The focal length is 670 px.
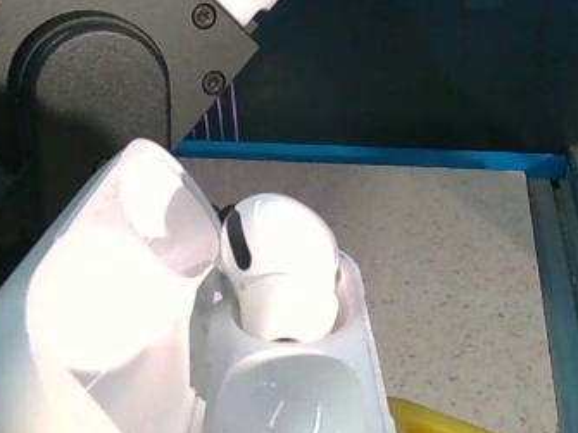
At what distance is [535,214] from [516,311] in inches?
6.55

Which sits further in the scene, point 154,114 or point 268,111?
point 268,111

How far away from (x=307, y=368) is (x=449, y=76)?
0.672 meters

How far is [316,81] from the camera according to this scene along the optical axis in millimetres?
735

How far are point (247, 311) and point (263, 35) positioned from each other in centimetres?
68.2

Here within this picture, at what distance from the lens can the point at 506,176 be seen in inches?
25.42

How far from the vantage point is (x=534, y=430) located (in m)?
0.375

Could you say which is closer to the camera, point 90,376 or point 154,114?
point 90,376

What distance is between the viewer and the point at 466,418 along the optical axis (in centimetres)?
38.5

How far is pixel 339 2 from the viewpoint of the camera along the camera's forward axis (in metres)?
0.688

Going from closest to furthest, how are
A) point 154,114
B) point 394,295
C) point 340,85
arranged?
point 154,114
point 394,295
point 340,85

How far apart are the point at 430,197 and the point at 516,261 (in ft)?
0.400

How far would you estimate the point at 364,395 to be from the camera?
0.207ft

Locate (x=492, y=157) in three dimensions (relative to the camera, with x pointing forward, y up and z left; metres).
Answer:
(0.717, 0.063, -0.216)

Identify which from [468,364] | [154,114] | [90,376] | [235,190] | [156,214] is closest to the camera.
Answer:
[90,376]

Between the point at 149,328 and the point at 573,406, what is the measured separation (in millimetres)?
401

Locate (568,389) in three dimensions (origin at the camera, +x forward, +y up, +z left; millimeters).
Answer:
(419, -106, -172)

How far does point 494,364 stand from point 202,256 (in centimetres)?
37.5

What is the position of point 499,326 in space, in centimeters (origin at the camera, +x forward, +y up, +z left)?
(45.4, -7.4, -14.1)

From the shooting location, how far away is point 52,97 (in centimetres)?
14.1

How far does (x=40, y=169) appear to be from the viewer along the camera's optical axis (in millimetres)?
147

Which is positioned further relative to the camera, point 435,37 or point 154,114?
point 435,37

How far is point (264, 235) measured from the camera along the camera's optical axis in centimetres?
8.4
